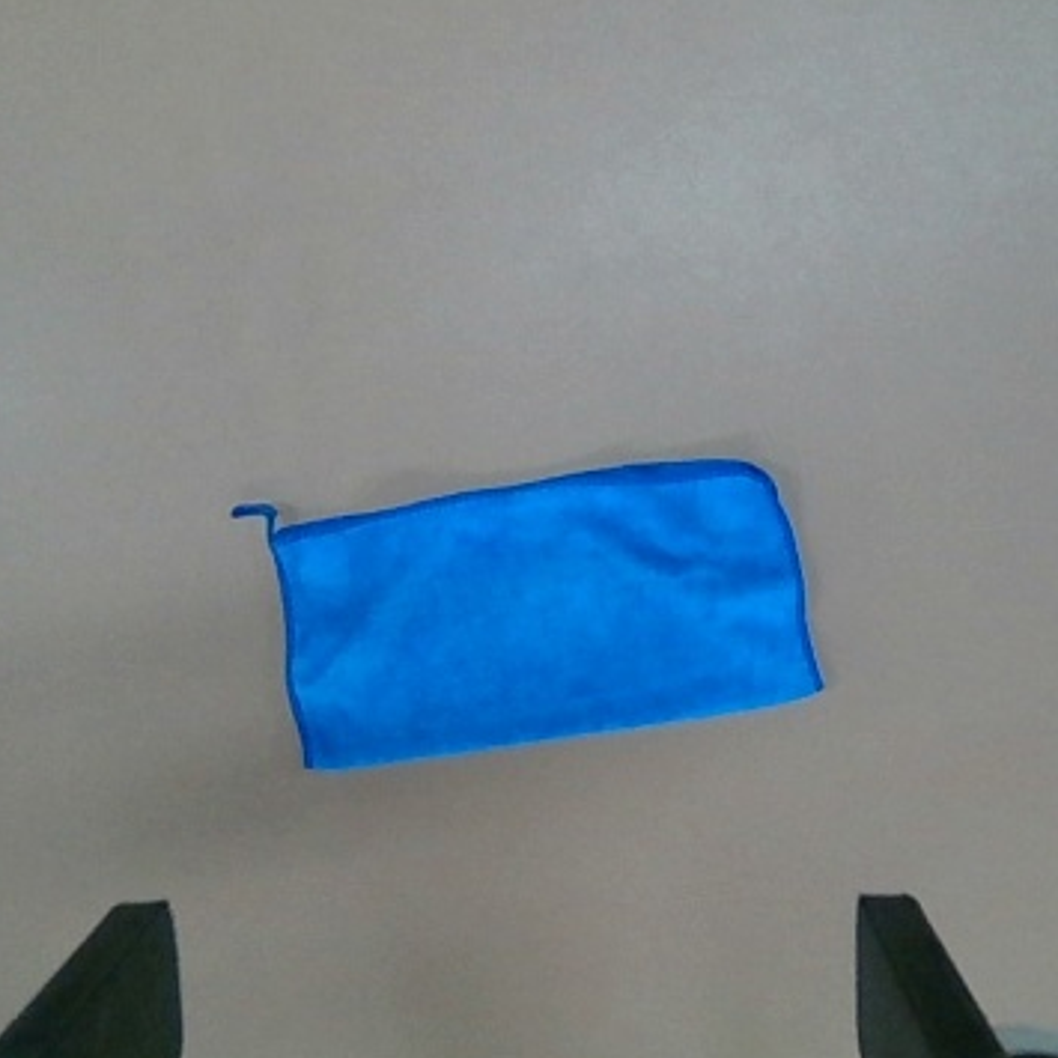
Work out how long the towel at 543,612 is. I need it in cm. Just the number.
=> 29.6
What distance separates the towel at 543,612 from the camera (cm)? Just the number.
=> 65.4
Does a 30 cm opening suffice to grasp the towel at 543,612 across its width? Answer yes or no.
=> yes
